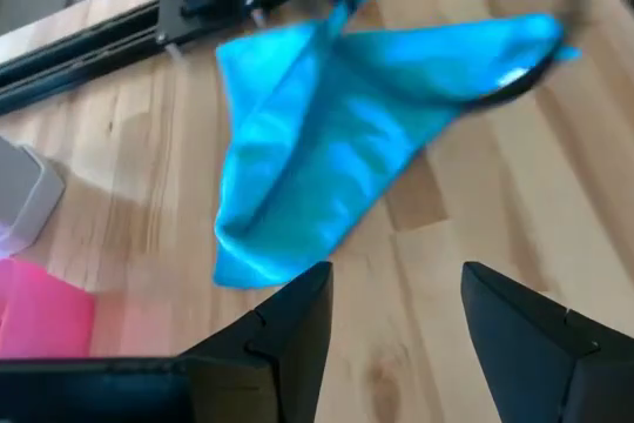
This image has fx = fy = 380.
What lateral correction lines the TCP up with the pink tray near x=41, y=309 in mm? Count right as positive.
-244

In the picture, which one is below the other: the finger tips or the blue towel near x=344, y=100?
the finger tips

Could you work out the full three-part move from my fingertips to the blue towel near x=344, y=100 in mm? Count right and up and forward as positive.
[-32, 37, 240]

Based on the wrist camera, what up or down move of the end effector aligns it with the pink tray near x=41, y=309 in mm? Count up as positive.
-99

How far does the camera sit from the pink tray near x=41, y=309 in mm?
268

